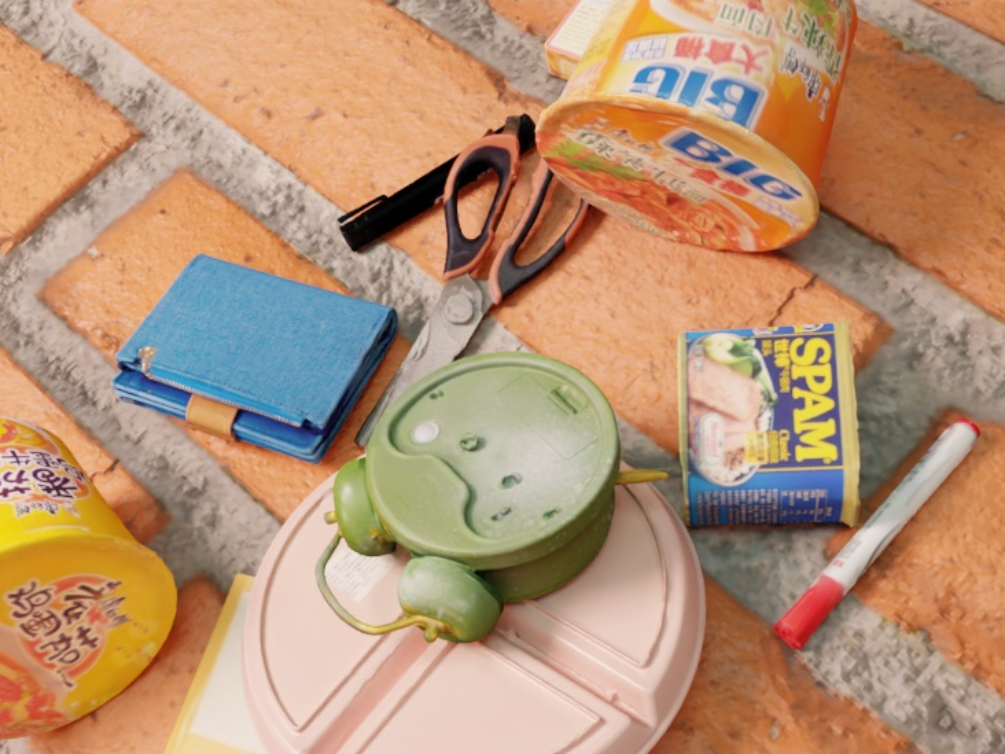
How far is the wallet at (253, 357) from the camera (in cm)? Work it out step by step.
Edge pixels: (136, 328), (360, 395)
True size across the line of sight ≈ 13.0 cm
Apparent size = √((360 - 136)² + (395 - 328)²) = 234 px
Focal length ≈ 1260 px
Distance from the camera = focal length × true size / apparent size = 1260 × 13.0 / 234 = 70.0 cm
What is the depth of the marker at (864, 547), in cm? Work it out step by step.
Edge pixels: (972, 423), (782, 642)
True size across the line of sight ≈ 14.1 cm
Apparent size = √((972 - 782)² + (642 - 423)²) = 290 px
Distance from the camera = focal length × true size / apparent size = 1260 × 14.1 / 290 = 61.3 cm
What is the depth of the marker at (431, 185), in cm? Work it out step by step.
Edge pixels: (343, 238), (535, 125)
True size across the line of sight ≈ 13.1 cm
Apparent size = √((535 - 343)² + (238 - 125)²) = 223 px
Distance from the camera = focal length × true size / apparent size = 1260 × 13.1 / 223 = 74.0 cm
